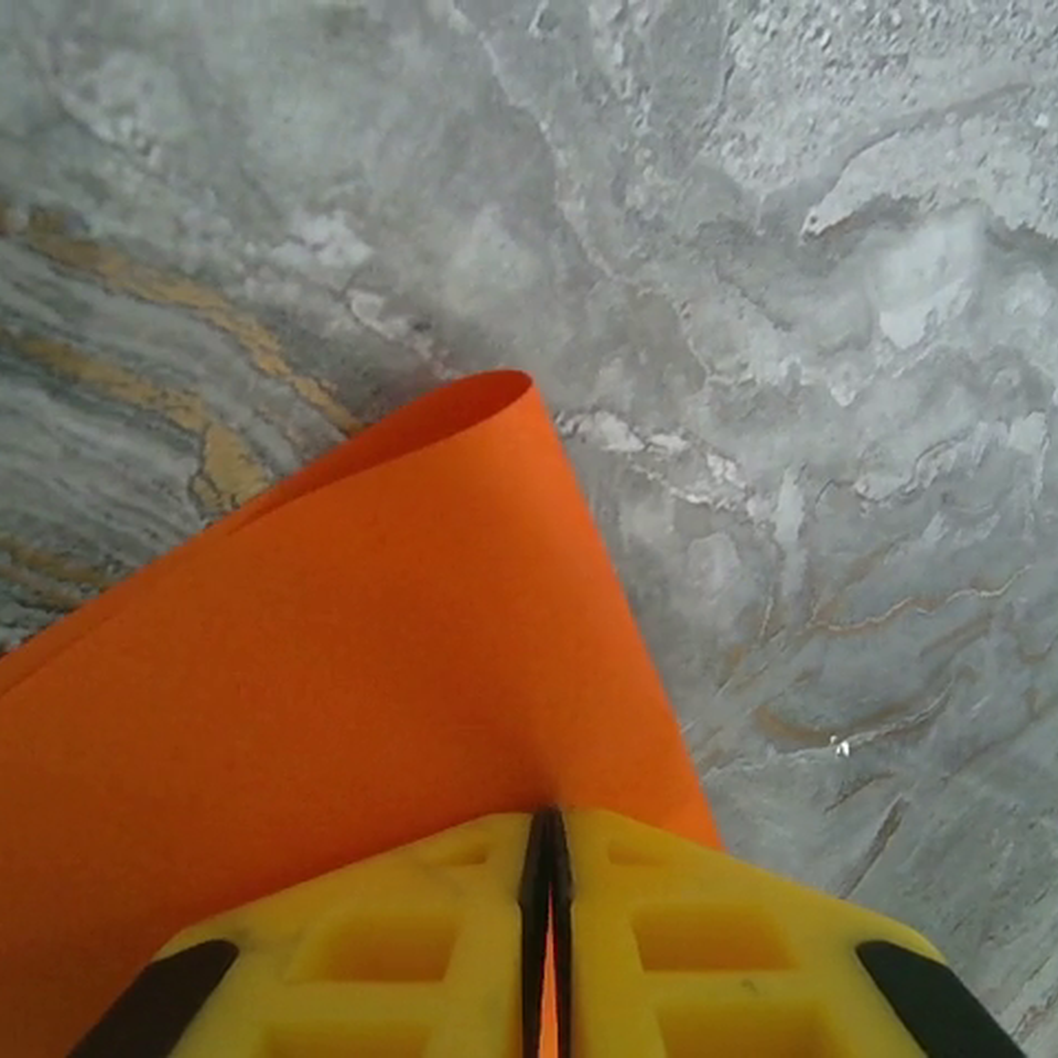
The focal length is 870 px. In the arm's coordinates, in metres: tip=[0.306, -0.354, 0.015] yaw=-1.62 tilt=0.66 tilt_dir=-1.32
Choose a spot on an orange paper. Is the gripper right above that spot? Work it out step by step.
Orange paper: at (393, 655)
Where the gripper would land: (534, 846)
Offset right in the image ≈ -0.017 m
Offset up in the image ≈ 0.028 m
Image right, in the arm's axes = (cos(yaw), sin(yaw)) = (cos(-1.62), sin(-1.62)) = (-0.049, -0.999)
Image up, in the arm's axes = (-sin(yaw), cos(yaw)) = (0.999, -0.049)
Move = offset right * image right + offset up * image up = -0.017 * (-0.049, -0.999) + 0.028 * (0.999, -0.049) = (0.029, 0.016) m
New position = tip + move = (0.306, -0.354) + (0.029, 0.016) = (0.335, -0.338) m
Length of the move = sqrt(0.029^2 + 0.016^2) = 0.033 m
Lined up (within 0.02 m)? 0.033 >= 0.02, so no
